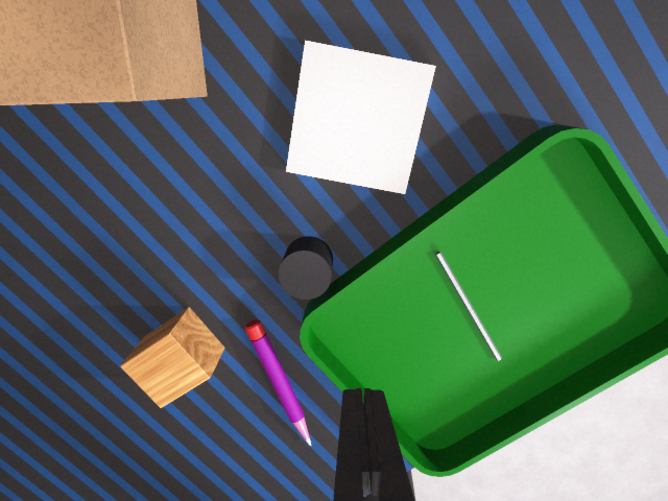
* **the pen at (277,376) ↔ the tile at (358,117) distance:** 16 centimetres
* **the tray at (529,286) ↔ the block at (173,358) distance:** 20 centimetres
* **the cylinder at (306,268) ↔ the spot at (153,187) distance:** 10 centimetres
* **the spot at (480,492) ↔ the spot at (248,402) distance:** 149 centimetres
* **the spot at (196,139) ↔ the spot at (455,297) distance:** 17 centimetres
